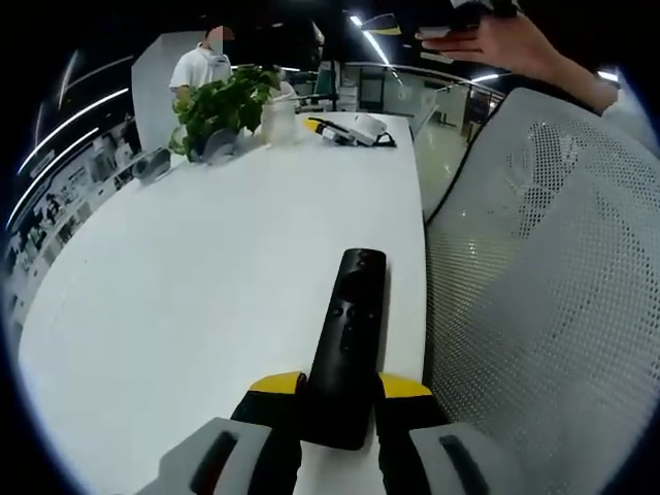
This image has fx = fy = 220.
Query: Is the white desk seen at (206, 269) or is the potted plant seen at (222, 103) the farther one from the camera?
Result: The potted plant
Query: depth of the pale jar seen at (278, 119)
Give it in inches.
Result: 18.1 in
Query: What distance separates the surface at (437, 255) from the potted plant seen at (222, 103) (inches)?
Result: 25.3 in
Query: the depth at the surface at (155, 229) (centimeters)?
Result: 24.7 cm
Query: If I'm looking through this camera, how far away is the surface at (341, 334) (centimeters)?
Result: 11.3 cm
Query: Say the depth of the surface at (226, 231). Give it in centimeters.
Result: 23.1 cm
